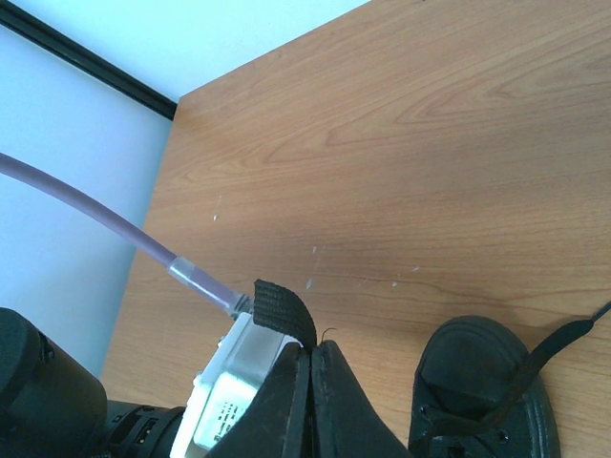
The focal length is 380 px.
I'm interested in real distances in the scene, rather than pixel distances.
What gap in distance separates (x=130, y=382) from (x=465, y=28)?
0.645 metres

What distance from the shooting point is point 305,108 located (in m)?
0.508

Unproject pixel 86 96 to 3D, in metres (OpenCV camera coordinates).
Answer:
(-0.410, -0.246, 0.691)

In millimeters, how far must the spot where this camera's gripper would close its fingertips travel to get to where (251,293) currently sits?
373

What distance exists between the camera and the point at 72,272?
654 millimetres

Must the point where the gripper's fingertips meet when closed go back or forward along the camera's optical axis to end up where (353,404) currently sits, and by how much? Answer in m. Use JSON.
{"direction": "back", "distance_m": 0.035}

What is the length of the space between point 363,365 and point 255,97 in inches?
17.40

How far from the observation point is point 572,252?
267 millimetres

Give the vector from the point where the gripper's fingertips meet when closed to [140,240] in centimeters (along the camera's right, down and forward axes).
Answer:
(-7.3, -2.8, 6.8)

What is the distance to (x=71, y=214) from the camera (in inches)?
25.97

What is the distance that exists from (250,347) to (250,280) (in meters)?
0.348

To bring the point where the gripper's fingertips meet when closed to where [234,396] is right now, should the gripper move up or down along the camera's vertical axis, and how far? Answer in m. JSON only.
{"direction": "down", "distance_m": 0.018}

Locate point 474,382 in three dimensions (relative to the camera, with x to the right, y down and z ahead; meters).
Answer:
(0.109, 0.100, 0.242)

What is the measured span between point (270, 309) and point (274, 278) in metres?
0.352

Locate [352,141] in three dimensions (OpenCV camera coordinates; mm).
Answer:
(54, -101, 434)

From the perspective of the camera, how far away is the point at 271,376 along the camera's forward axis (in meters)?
0.071

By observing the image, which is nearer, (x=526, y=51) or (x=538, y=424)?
(x=538, y=424)

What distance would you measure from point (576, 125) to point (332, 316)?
26.6 centimetres

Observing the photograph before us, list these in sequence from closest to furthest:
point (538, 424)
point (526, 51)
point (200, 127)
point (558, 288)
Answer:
1. point (538, 424)
2. point (558, 288)
3. point (526, 51)
4. point (200, 127)

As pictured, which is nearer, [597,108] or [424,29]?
[597,108]

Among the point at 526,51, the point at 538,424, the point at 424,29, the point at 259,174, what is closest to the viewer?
the point at 538,424

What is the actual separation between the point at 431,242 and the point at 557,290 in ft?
0.334

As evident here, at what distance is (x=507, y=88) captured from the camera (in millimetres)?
336

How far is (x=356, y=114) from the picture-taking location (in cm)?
44.5

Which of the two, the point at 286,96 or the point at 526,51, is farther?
the point at 286,96

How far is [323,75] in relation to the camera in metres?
0.506

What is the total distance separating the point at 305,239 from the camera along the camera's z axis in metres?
0.433
